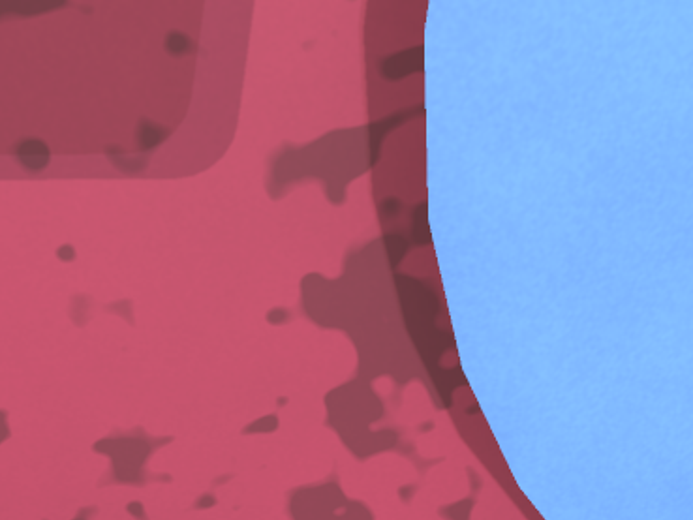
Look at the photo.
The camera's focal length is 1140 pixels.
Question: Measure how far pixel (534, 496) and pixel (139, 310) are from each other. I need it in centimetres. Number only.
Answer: 5.0

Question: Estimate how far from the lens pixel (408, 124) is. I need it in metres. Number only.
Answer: 0.124

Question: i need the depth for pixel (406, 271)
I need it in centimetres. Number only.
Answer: 13.3

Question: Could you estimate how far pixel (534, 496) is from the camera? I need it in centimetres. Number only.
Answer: 13.1

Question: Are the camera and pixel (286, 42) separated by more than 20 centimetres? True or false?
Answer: false

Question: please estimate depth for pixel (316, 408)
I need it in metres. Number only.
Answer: 0.141

